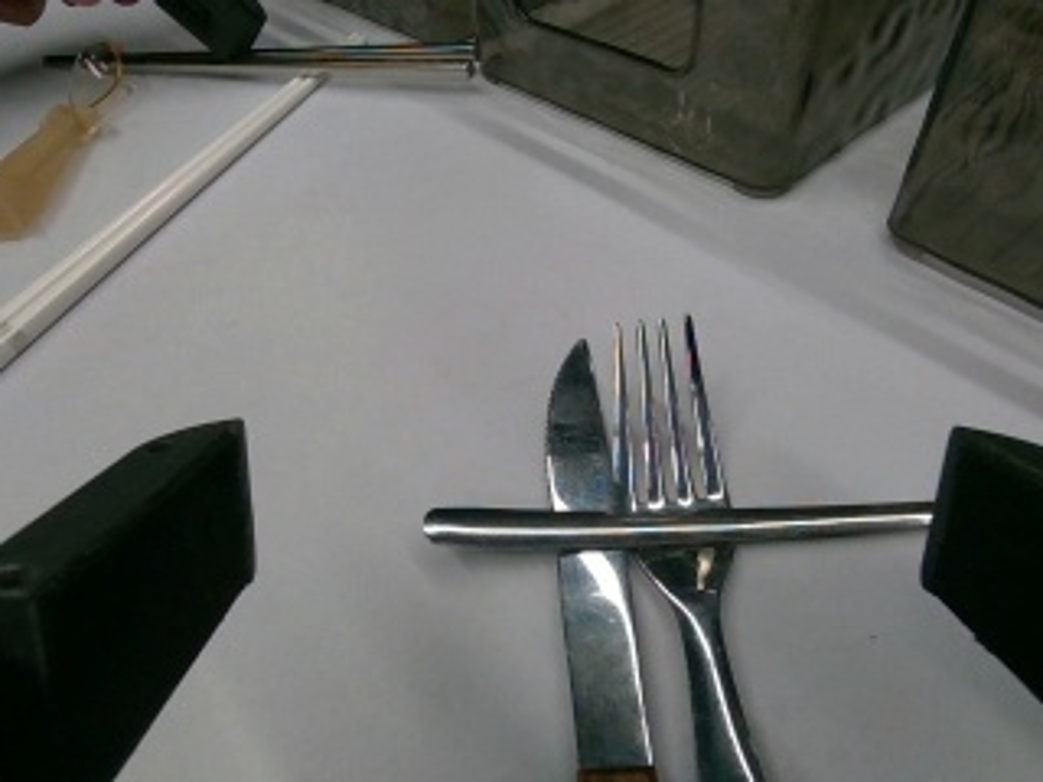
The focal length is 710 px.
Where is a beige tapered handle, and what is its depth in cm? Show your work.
Position in the image: (4, 203)
Edges: (17, 151), (54, 188)
Span in pixels = √((54 − 17)² + (188 − 151)²) = 52 px
True span ≈ 2.0 cm
Distance from the camera = focal length × true span ÷ span in pixels = 710 × 2.0 ÷ 52 = 27.3 cm
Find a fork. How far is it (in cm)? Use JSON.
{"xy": [686, 571], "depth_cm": 14.3}
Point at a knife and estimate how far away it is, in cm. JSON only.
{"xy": [594, 578], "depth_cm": 14.4}
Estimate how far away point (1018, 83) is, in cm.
15.8
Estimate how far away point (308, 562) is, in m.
0.16
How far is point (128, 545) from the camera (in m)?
0.07
